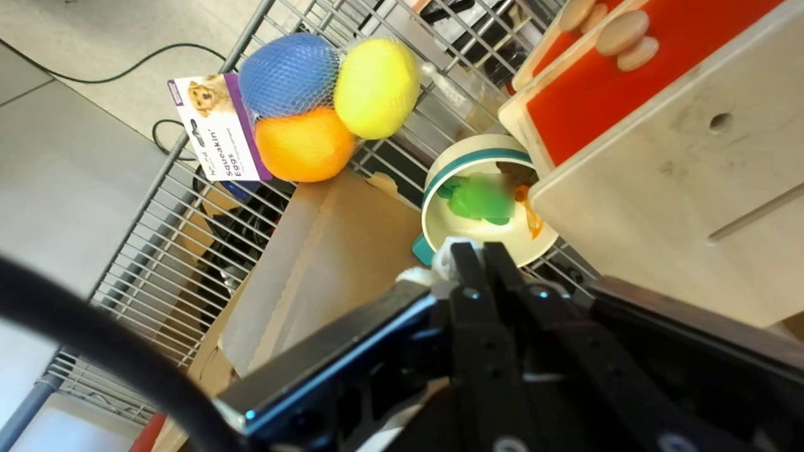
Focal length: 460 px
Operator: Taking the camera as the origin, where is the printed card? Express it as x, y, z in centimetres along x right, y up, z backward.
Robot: (-16.8, 8.3, -42.3)
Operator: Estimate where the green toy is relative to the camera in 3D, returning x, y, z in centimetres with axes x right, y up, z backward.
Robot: (6.4, 2.5, -42.4)
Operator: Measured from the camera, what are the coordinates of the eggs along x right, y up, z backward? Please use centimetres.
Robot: (-6.5, 8.1, -37.2)
